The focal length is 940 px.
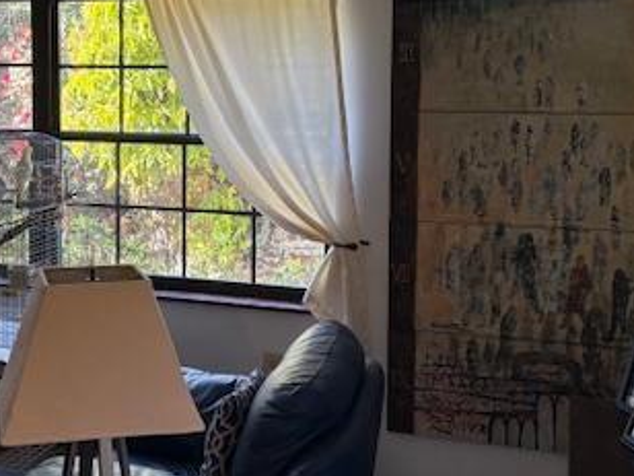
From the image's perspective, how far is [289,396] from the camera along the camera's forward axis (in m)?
2.52

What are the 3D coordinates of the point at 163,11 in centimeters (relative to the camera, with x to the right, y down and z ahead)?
(-60, -89, 363)

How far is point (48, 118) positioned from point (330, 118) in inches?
49.7

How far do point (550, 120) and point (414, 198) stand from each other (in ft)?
1.78

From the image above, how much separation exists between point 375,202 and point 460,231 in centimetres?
32

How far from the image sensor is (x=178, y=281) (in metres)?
3.93

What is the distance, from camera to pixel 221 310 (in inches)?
151

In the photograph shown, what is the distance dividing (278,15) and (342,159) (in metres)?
0.60

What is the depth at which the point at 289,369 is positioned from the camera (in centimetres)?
266

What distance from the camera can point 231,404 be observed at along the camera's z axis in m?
2.84

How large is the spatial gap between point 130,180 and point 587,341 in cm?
186

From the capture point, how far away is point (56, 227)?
376cm

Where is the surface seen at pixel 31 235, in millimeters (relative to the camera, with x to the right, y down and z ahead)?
(-1112, -3, 3601)

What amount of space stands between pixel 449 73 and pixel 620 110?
0.57 m

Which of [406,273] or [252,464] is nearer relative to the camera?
[252,464]

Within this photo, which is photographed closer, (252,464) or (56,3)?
(252,464)

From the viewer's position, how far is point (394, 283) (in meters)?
3.61

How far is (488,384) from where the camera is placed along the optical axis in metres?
3.57

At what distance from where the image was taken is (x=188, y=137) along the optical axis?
382cm

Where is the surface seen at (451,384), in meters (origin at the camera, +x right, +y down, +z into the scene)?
(0.48, 0.53, 3.61)

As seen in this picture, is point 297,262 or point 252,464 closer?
point 252,464
